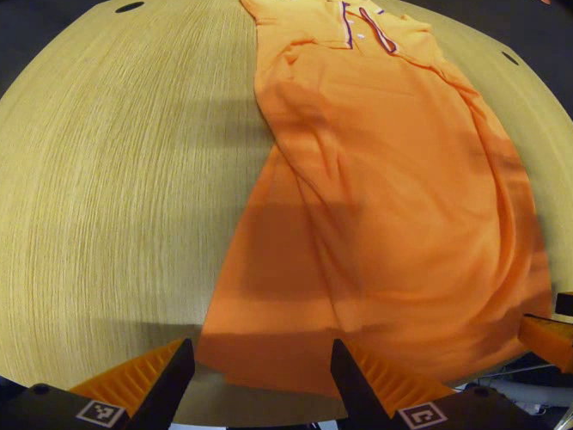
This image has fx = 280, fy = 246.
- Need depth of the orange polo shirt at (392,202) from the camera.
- 19.7cm, roughly.
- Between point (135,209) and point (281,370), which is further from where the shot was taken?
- Point (135,209).
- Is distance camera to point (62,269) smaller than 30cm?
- Yes
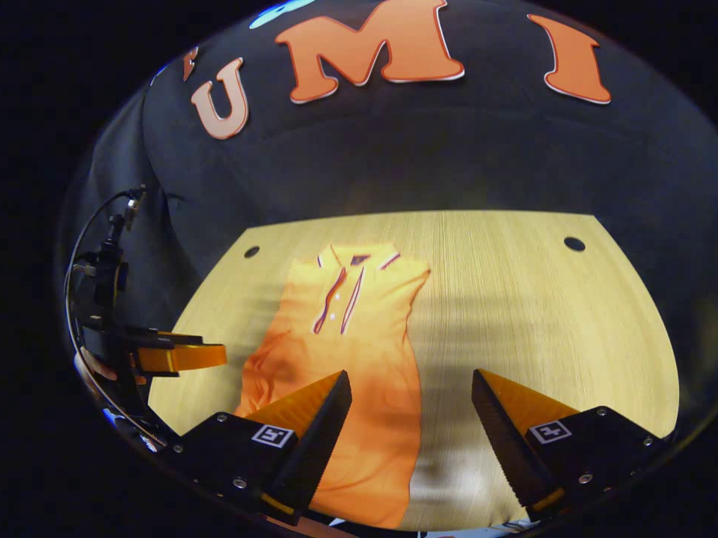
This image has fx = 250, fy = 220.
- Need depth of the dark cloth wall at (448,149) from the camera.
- 41.1cm, roughly.
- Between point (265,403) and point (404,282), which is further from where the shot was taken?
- Point (404,282).
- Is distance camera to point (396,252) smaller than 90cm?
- Yes
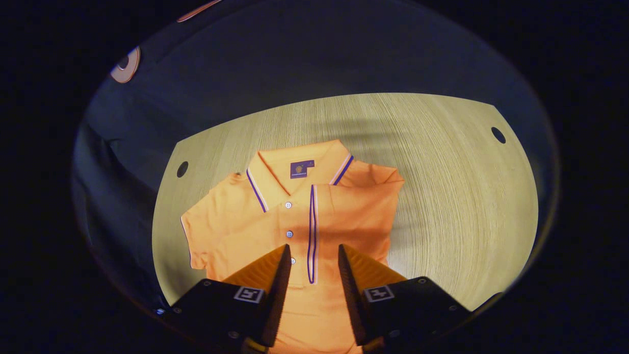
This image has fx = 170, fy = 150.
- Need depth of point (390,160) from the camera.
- 23.5cm, roughly.
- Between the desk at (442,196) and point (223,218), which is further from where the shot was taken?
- Point (223,218).
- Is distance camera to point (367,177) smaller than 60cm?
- Yes
